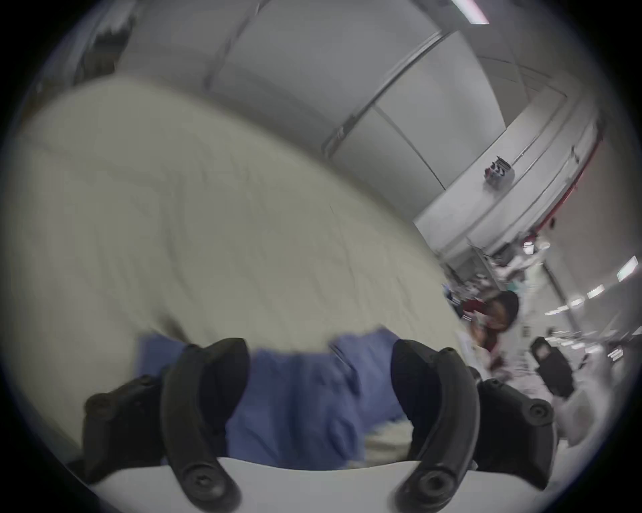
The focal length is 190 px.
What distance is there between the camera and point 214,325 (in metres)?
0.166

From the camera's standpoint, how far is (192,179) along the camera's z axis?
0.245 meters

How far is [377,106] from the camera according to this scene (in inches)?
40.38

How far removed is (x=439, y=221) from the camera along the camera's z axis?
2.228m

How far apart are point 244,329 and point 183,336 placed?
67 mm

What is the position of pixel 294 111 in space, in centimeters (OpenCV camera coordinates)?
(-18.3, -99.3, 103.8)

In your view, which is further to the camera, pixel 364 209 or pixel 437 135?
pixel 437 135

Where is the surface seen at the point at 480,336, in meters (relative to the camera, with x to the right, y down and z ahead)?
(0.851, 0.421, 0.716)

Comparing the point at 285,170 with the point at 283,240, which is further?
the point at 285,170

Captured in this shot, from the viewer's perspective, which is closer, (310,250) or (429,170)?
(310,250)

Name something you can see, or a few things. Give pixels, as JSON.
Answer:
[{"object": "shirt", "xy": [298, 391]}]

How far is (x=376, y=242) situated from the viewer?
1.842 ft

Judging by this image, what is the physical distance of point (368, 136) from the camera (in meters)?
1.209

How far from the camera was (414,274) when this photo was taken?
628 millimetres

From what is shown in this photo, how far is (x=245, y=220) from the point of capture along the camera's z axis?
277 millimetres

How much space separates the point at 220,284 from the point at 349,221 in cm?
40.3

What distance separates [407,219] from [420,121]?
825 mm

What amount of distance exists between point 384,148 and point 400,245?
3.304 ft
